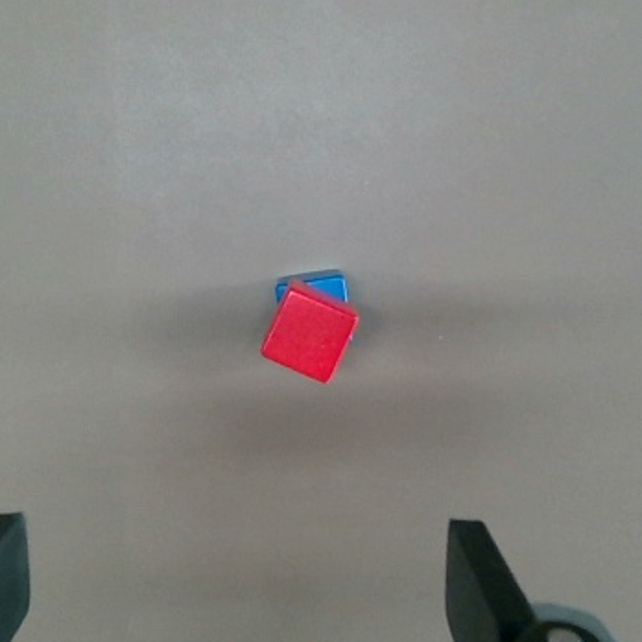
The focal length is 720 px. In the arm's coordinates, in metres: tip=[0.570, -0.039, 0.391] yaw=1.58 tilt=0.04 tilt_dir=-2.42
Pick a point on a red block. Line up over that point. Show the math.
Red block: at (312, 327)
Going straight down, the gripper lands at: (280, 326)
Offset right in the picture ≈ 0.021 m
Offset up in the picture ≈ -0.001 m
Picture right, in the arm's axes = (cos(yaw), sin(yaw)) = (cos(1.58), sin(1.58)) = (-0.009, 1.000)
Picture up, in the arm's axes = (-sin(yaw), cos(yaw)) = (-1.000, -0.009)
Move = offset right * picture right + offset up * picture up = 0.021 * (-0.009, 1.000) + (-0.001) * (-1.000, -0.009) = (0.001, 0.021) m
Goal = tip + move = (0.570, -0.039) + (0.001, 0.021) = (0.571, -0.018) m
Length of the move = sqrt(0.001^2 + 0.021^2) = 0.021 m
Lined up already (within 0.02 m)? 0.021 >= 0.02, so no
